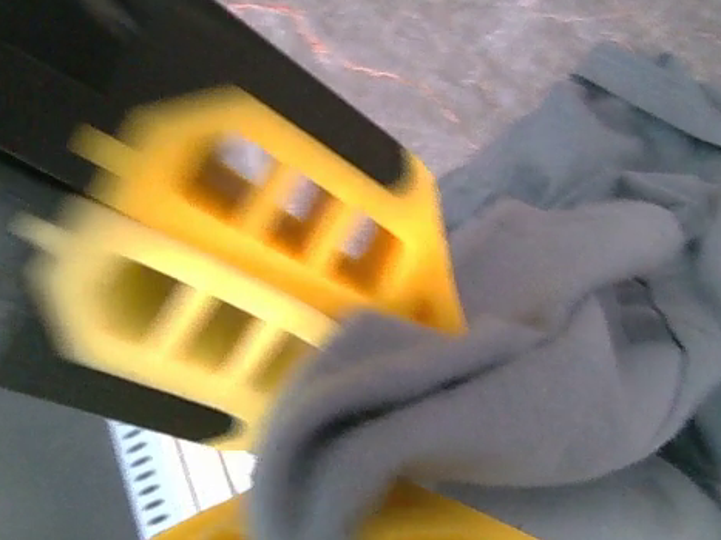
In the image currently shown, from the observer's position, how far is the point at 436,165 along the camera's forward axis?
15.60 inches

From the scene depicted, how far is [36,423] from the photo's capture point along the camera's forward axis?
1.623 ft

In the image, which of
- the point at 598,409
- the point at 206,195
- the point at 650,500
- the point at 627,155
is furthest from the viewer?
the point at 627,155

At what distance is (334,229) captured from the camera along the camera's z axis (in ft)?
0.27

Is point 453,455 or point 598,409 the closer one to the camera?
point 453,455

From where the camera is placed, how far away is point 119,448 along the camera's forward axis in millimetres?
458

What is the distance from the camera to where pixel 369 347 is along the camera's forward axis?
0.08 m

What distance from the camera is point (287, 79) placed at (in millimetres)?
69

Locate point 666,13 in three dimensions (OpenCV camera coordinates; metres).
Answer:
(0.180, -0.151, 0.357)

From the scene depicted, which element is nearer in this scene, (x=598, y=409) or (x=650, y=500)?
(x=598, y=409)

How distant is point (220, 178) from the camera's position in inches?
2.87

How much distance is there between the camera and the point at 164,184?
0.07m

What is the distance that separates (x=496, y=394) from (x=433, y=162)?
0.33 metres

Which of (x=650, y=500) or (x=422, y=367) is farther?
(x=650, y=500)

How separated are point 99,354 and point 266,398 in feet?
0.08

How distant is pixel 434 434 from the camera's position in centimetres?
7.6

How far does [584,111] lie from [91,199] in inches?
12.71

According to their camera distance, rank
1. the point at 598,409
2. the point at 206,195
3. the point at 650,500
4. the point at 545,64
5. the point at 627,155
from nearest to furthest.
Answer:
the point at 206,195 < the point at 598,409 < the point at 650,500 < the point at 627,155 < the point at 545,64

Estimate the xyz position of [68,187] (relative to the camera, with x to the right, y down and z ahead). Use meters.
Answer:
(-0.031, -0.009, 0.064)

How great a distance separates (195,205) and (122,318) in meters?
0.02

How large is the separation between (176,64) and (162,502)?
1.429 ft

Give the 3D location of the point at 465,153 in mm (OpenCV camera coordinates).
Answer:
(67, -75, 390)

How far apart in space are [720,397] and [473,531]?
25.3cm
